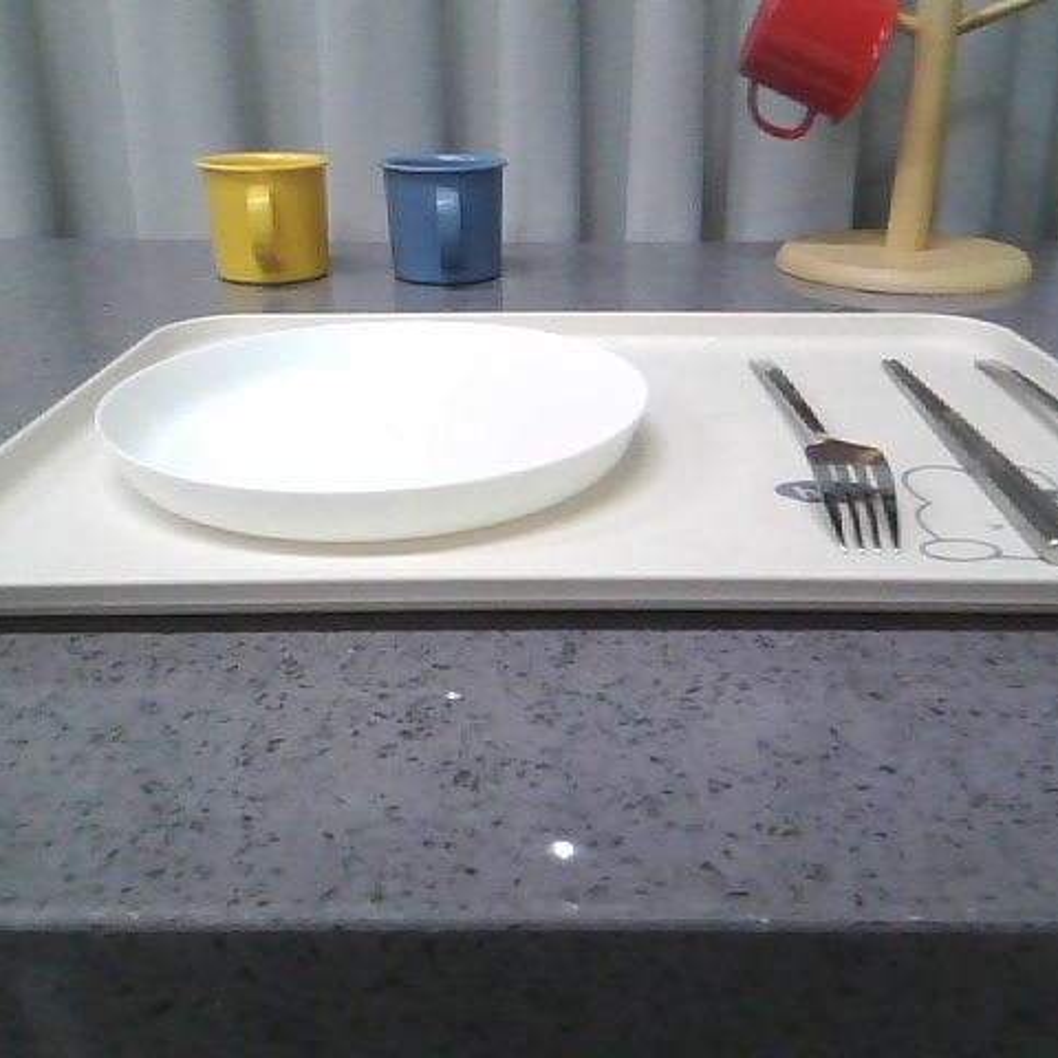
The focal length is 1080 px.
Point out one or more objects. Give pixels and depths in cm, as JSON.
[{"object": "white round plate", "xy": [212, 417], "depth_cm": 40.8}, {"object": "blue mug", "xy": [446, 206], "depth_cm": 60.5}, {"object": "wooden mug tree stand", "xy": [907, 261], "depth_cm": 66.2}, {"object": "red mug", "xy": [823, 54], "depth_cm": 60.5}, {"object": "yellow mug", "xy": [267, 208], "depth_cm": 60.6}]
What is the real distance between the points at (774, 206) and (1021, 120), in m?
0.197
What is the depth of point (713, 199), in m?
0.822
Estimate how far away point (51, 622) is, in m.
0.273
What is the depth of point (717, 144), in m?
0.811
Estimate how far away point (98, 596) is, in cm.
26.5
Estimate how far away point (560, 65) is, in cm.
73.3
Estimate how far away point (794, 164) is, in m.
0.755
